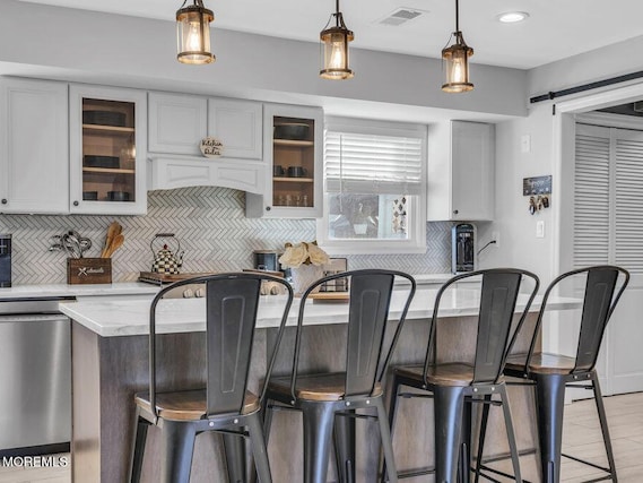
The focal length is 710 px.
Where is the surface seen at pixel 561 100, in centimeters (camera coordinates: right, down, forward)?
(172, -102, 513)

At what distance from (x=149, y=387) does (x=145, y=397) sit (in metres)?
0.03

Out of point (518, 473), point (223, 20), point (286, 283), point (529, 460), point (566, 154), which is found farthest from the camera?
point (566, 154)

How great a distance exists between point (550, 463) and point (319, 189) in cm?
266

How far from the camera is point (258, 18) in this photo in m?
4.20

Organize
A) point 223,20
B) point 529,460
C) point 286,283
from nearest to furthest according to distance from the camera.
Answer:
point 286,283 → point 529,460 → point 223,20

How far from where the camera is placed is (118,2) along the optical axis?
390cm

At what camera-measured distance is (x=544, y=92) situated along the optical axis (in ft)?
17.4

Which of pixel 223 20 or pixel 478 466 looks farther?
pixel 223 20

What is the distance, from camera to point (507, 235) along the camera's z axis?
5.63 meters

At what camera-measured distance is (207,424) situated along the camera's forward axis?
2111 millimetres

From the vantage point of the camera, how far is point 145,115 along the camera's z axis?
4.43m

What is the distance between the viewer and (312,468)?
2344 millimetres

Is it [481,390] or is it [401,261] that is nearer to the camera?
[481,390]

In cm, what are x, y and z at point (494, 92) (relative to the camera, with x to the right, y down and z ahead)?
(130, -112, 535)

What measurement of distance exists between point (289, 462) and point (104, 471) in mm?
693

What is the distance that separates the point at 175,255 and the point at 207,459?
2.53m

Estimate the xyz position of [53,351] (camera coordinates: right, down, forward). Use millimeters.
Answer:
(-1481, 606, 3929)

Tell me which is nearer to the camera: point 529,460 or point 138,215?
point 529,460

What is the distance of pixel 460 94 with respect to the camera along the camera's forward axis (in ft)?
17.0

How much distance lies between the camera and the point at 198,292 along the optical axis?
4.33 meters

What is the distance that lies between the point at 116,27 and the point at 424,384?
2.75 m

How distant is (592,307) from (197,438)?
1645 mm
